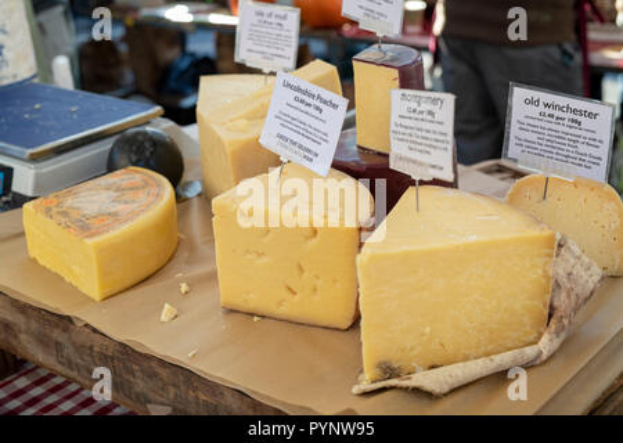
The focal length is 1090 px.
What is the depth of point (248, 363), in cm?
99.5
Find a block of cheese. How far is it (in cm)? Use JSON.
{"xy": [452, 283], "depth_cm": 95.7}
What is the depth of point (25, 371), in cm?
126.3
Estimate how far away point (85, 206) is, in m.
1.17
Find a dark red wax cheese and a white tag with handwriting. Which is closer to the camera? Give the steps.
Dark red wax cheese: at (377, 168), depth ≈ 114.2 cm
White tag with handwriting: at (558, 133), depth ≈ 102.7 cm
Comparison: 102.7 < 114.2
Closer: white tag with handwriting
